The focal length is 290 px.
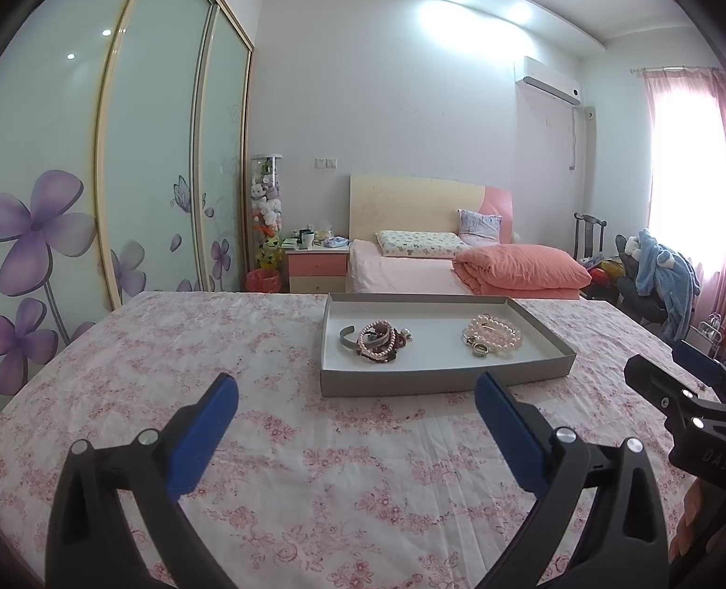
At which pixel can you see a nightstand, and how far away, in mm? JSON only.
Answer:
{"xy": [318, 268], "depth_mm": 2098}

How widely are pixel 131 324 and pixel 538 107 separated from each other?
11.031ft

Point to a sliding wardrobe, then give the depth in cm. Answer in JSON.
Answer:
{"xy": [123, 178], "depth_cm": 73.1}

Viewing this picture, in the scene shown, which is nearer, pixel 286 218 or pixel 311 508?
pixel 311 508

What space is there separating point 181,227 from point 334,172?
134.6cm

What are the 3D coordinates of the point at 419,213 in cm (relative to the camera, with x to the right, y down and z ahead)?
(47.2, -67.0, 229.5)

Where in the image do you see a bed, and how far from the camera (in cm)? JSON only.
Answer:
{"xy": [446, 268], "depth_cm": 177.8}

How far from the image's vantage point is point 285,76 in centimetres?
182.9

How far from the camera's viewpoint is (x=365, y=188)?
7.220ft

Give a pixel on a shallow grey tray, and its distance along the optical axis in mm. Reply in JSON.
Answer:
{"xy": [445, 378], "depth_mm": 280}

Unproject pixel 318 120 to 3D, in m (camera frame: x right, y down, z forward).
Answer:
(-0.351, -1.420, 2.013)

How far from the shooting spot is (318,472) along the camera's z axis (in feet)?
0.639

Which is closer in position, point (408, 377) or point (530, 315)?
point (408, 377)

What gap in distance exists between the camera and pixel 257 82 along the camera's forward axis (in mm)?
1814

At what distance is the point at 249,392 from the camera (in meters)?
0.276

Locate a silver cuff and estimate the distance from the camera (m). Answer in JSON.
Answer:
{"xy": [345, 336], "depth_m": 0.396}

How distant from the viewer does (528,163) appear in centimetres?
225.7

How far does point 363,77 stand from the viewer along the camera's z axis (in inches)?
74.78

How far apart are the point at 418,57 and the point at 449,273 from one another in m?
1.944

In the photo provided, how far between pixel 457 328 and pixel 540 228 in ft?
9.110

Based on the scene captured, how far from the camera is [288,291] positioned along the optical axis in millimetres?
2216

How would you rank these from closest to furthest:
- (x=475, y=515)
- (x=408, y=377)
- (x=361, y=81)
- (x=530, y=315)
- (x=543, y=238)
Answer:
1. (x=475, y=515)
2. (x=408, y=377)
3. (x=530, y=315)
4. (x=361, y=81)
5. (x=543, y=238)
